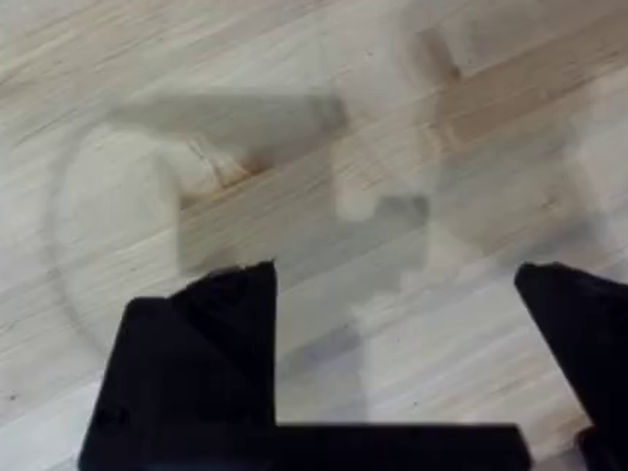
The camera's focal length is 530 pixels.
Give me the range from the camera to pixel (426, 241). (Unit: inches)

17.1in

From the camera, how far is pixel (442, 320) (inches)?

17.5in

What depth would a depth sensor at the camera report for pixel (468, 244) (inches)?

17.4in

